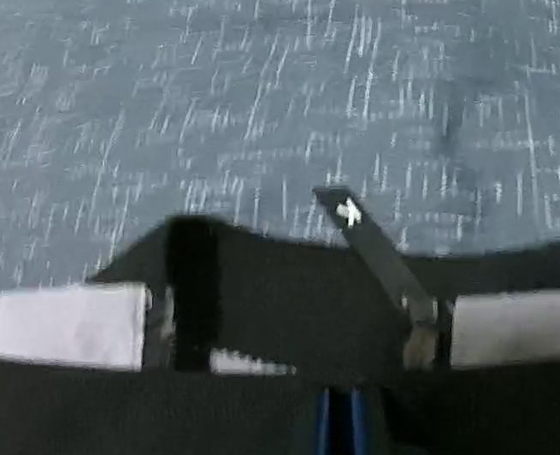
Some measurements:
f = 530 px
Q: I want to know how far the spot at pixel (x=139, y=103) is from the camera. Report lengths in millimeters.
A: 205 millimeters
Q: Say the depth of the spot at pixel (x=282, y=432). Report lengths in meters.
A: 0.127 meters
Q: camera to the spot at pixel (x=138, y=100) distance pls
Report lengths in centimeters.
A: 20.6 centimeters
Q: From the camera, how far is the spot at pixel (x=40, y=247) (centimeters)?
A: 18.6 centimeters
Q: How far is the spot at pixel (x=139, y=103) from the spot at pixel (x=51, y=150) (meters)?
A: 0.044 meters
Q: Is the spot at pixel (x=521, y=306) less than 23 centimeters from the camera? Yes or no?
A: yes
